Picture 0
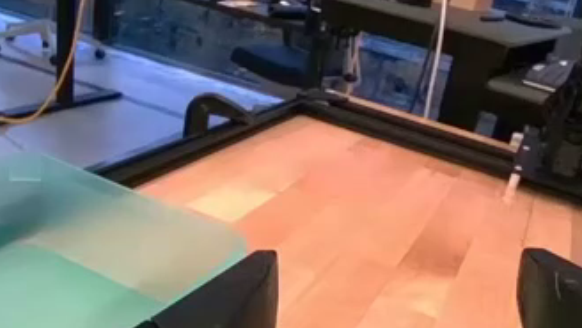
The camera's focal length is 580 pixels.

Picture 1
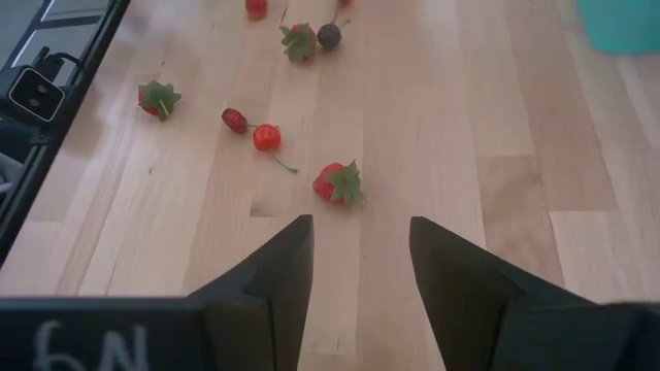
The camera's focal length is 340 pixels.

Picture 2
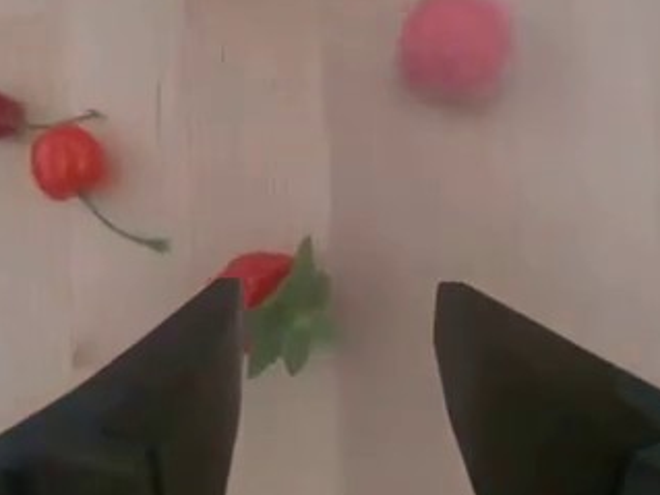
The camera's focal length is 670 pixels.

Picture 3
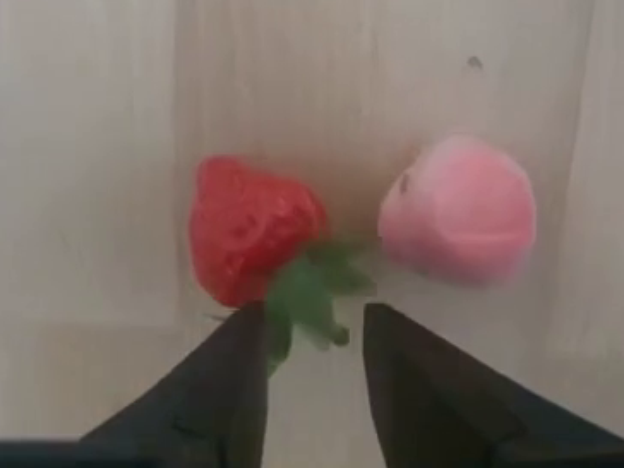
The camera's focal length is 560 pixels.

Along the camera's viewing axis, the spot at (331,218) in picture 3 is 136 millimeters out.
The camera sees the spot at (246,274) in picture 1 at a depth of 67 millimeters.
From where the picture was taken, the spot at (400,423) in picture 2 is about 205 millimeters away.
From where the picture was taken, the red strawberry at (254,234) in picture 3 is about 110 millimeters away.
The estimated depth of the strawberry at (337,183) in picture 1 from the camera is 252 millimeters.
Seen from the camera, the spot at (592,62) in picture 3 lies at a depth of 131 millimeters.
